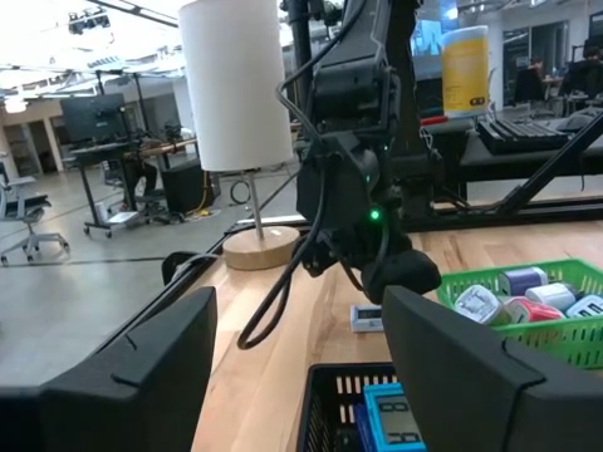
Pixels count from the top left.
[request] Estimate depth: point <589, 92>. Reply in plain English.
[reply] Around 4.45 metres.
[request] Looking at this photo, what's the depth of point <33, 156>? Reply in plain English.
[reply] That's 4.85 metres.
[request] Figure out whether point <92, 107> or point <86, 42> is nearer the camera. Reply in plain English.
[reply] The nearer one is point <92, 107>.
